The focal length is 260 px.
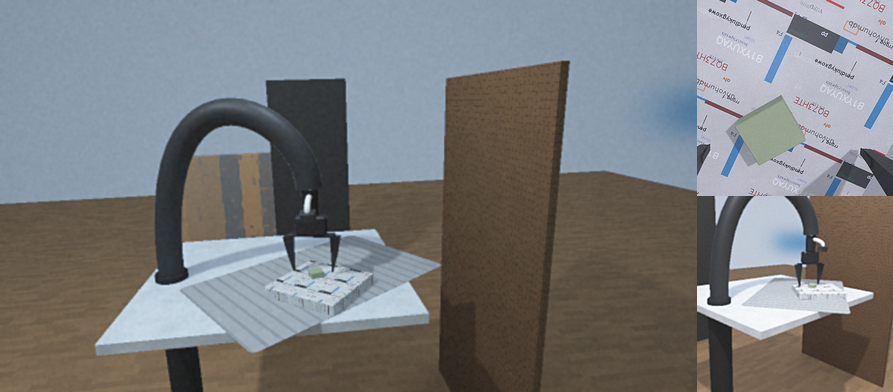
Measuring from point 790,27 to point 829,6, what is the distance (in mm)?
27

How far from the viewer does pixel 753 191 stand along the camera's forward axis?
18.5cm

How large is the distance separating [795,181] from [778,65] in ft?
0.272

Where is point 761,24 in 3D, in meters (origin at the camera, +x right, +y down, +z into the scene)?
(-0.021, -0.046, 0.162)

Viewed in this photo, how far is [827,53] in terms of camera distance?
0.170m

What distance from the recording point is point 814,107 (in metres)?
0.176

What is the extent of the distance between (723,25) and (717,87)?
0.040 m

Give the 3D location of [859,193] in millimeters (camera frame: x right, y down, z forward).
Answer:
(46, 69, 192)

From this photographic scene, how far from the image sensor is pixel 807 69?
170 mm

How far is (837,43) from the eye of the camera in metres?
0.169

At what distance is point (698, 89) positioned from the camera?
0.167m

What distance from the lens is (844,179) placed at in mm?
188

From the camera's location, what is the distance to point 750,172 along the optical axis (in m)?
0.182

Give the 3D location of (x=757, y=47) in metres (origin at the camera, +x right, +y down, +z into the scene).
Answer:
(-0.024, -0.033, 0.165)

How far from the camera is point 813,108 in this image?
0.578ft
